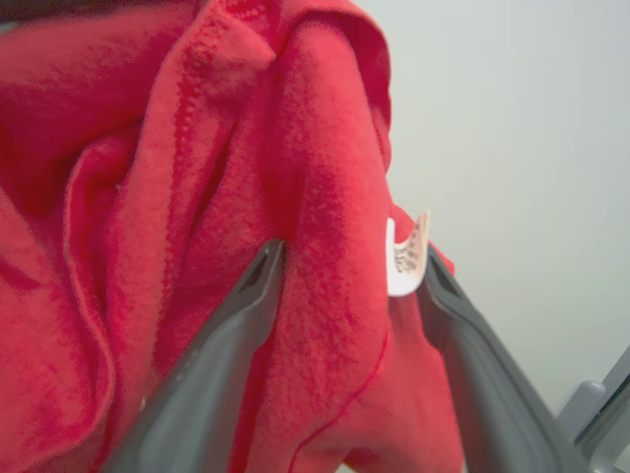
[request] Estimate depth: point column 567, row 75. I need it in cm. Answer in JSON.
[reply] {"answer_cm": 40.5}
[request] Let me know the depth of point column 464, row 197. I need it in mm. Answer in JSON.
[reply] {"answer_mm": 526}
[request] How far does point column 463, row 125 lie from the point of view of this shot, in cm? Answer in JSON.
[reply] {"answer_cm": 49.4}
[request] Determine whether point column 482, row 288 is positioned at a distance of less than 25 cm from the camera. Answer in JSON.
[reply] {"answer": false}
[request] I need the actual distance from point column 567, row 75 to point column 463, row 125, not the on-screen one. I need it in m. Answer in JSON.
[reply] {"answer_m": 0.154}
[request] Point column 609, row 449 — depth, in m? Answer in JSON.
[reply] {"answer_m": 0.517}
